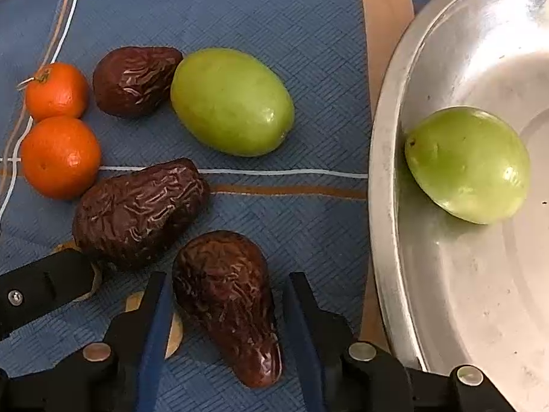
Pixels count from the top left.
If the dark wrinkled fruit at (130, 218) tows the wrinkled brown date-like fruit at (220, 278) behind it, which way is the pair heading in the image, left or right?
left

Moving a pointer rightward across the image, is the dark wrinkled fruit at (130, 218) reached after the wrinkled brown date-like fruit at (220, 278)?
no

